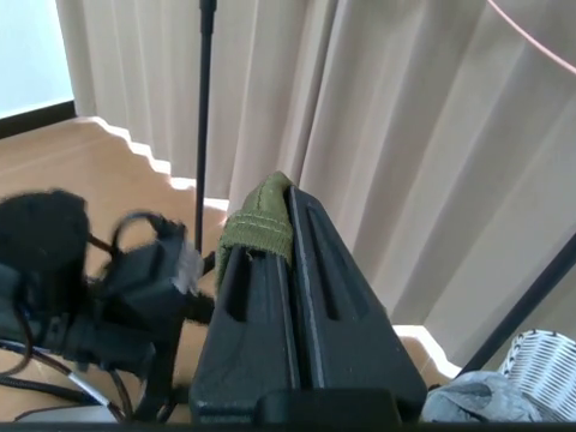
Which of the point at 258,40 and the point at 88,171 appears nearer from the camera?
the point at 258,40

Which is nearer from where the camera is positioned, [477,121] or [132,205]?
[477,121]

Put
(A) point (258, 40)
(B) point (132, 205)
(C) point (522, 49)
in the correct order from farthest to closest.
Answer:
(B) point (132, 205) > (A) point (258, 40) > (C) point (522, 49)

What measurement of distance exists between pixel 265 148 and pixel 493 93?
1.879ft

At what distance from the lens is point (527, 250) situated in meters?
0.863

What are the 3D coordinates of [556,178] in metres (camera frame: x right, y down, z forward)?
(0.492, -0.070, 0.763)

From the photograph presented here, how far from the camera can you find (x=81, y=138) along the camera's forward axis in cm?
162.4

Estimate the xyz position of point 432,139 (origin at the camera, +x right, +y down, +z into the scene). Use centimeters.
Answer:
(30.9, -16.5, 87.1)

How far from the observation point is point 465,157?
848 mm

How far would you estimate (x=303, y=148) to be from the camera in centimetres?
107.5

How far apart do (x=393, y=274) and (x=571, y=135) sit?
548mm

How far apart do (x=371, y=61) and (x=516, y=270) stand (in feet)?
1.823

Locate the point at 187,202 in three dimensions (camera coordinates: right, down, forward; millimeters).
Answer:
(-371, -52, 1412)

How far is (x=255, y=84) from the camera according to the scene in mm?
1019

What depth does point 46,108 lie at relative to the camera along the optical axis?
5.526 ft

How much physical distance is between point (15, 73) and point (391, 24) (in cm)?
155.1

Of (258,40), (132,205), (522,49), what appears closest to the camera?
(522,49)

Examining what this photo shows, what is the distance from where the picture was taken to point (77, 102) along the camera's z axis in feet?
5.214

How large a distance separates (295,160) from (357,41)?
14.40 inches

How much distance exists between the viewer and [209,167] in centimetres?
131.6

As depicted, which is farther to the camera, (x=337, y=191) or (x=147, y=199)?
(x=147, y=199)

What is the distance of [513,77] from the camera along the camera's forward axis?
72.7 centimetres

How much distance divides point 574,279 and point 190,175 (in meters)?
1.171
